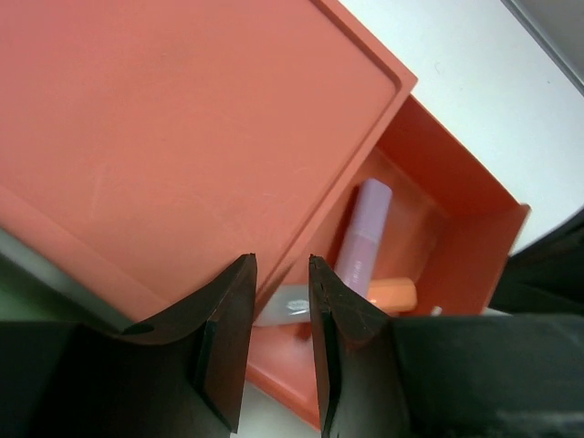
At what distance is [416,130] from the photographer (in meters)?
0.230

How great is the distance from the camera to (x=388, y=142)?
9.96 inches

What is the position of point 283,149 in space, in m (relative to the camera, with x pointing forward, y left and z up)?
(0.162, 0.006, 0.032)

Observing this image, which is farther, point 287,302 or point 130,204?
point 287,302

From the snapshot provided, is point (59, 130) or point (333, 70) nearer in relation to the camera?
point (59, 130)

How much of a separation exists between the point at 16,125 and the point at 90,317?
0.106m

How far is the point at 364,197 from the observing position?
0.241 metres

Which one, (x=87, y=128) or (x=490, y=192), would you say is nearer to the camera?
(x=87, y=128)

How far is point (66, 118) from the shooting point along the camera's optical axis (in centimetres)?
13.2

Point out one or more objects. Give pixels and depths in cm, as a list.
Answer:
- stick (365, 234): 22.9 cm
- tube (394, 294): 23.5 cm

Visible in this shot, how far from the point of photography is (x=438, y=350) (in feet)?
0.105

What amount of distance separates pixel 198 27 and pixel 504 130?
289 millimetres

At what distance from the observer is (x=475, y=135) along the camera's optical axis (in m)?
0.312

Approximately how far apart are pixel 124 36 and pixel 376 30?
0.215 m

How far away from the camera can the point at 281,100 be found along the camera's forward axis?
0.166 m

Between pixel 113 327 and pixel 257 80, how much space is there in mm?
148

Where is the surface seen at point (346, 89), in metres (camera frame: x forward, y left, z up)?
(0.179, -0.025, 0.065)

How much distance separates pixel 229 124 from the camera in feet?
0.508
